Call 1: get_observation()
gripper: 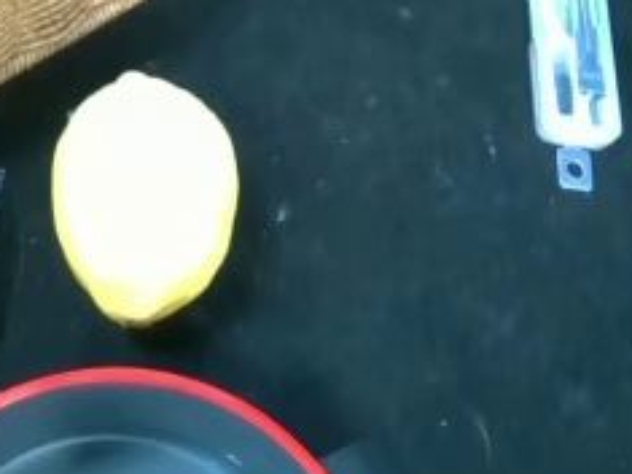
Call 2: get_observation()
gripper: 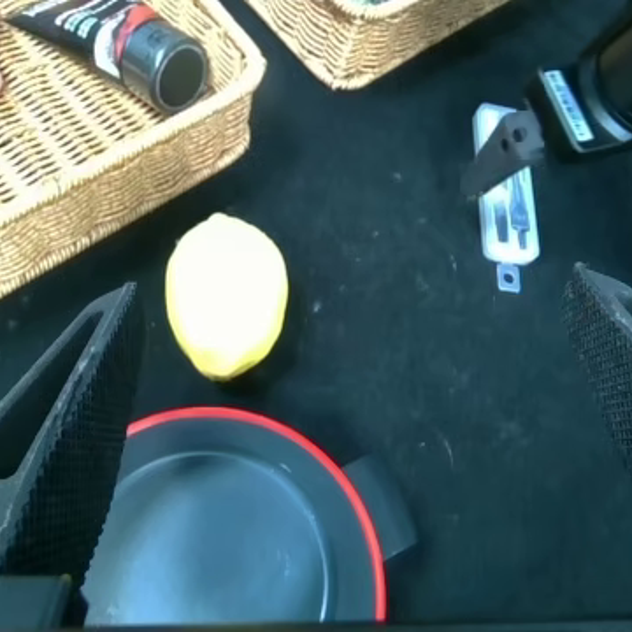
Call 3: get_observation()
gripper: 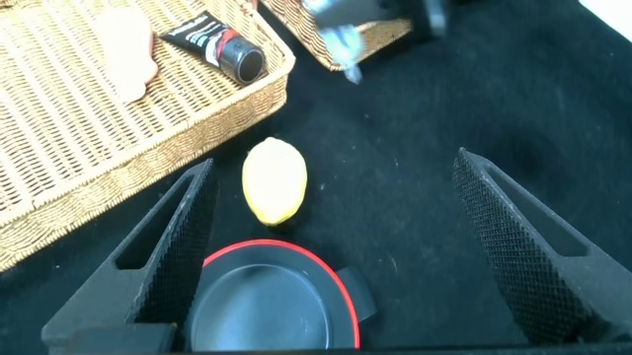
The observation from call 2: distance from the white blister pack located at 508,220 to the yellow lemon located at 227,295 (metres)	0.217
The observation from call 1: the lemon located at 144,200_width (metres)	0.062
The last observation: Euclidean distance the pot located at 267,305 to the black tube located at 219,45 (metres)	0.282
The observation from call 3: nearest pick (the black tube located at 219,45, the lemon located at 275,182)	lemon
